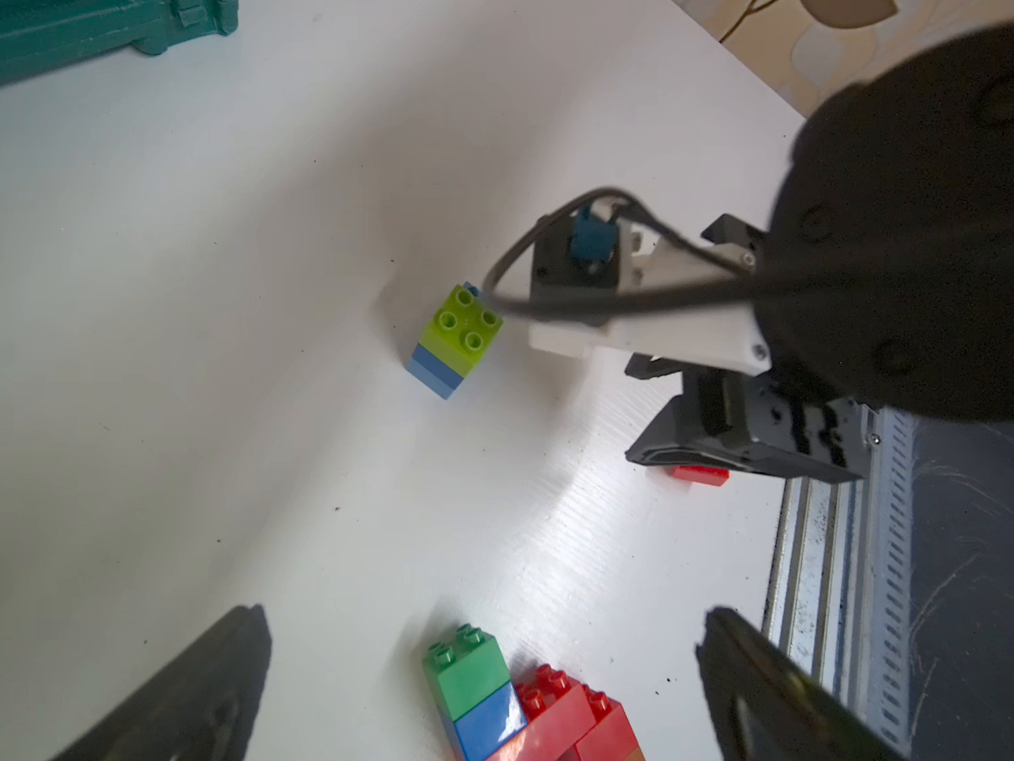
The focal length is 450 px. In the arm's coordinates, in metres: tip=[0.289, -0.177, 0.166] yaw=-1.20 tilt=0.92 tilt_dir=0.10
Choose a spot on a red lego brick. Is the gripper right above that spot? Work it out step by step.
Red lego brick: at (609, 741)
Going straight down, the gripper lands at: (387, 602)
Error right in the image ≈ 0.107 m
Error up in the image ≈ -0.059 m
Image right, in the arm's axes = (cos(yaw), sin(yaw)) = (cos(-1.20), sin(-1.20)) = (0.362, -0.932)
Image up, in the arm's axes = (-sin(yaw), cos(yaw)) = (0.932, 0.362)
Move = error right * image right + error up * image up = 0.107 * (0.362, -0.932) + (-0.059) * (0.932, 0.362) = (-0.016, -0.121) m
Goal = tip + move = (0.289, -0.177) + (-0.016, -0.121) = (0.273, -0.298) m
Distance to move = sqrt((-0.016)^2 + (-0.121)^2) = 0.122 m
Lined up (within 0.02 m)? 0.122 >= 0.02, so no
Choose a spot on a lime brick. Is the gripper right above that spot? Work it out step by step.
Lime brick: at (466, 669)
Going straight down, the gripper lands at: (387, 602)
Error right in the image ≈ 0.033 m
Error up in the image ≈ -0.026 m
Image right, in the arm's axes = (cos(yaw), sin(yaw)) = (cos(-1.20), sin(-1.20)) = (0.362, -0.932)
Image up, in the arm's axes = (-sin(yaw), cos(yaw)) = (0.932, 0.362)
Move = error right * image right + error up * image up = 0.033 * (0.362, -0.932) + (-0.026) * (0.932, 0.362) = (-0.012, -0.040) m
Goal = tip + move = (0.289, -0.177) + (-0.012, -0.040) = (0.277, -0.217) m
Distance to move = sqrt((-0.012)^2 + (-0.040)^2) = 0.042 m
Lined up (within 0.02 m)? 0.042 >= 0.02, so no
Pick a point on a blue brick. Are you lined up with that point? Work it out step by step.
Blue brick: at (493, 722)
Going straight down, the gripper lands at: (387, 602)
Error right in the image ≈ 0.047 m
Error up in the image ≈ -0.046 m
Image right, in the arm's axes = (cos(yaw), sin(yaw)) = (cos(-1.20), sin(-1.20)) = (0.362, -0.932)
Image up, in the arm's axes = (-sin(yaw), cos(yaw)) = (0.932, 0.362)
Move = error right * image right + error up * image up = 0.047 * (0.362, -0.932) + (-0.046) * (0.932, 0.362) = (-0.026, -0.060) m
Goal = tip + move = (0.289, -0.177) + (-0.026, -0.060) = (0.263, -0.237) m
Distance to move = sqrt((-0.026)^2 + (-0.060)^2) = 0.065 m
Lined up (within 0.02 m)? 0.065 >= 0.02, so no
